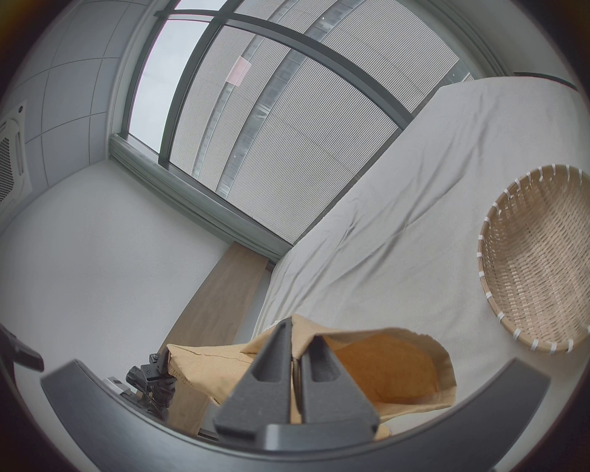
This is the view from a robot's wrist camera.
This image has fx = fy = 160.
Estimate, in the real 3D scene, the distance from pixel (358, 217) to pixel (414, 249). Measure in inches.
Roughly 14.9 in.
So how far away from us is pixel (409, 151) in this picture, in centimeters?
Roughly 58.5 cm.
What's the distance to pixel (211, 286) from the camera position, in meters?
Roughly 1.087 m.
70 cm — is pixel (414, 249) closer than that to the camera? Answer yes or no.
Yes.
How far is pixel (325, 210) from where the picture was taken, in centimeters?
Roughly 129.6 cm.
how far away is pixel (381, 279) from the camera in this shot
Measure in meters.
Roughly 0.391 m.
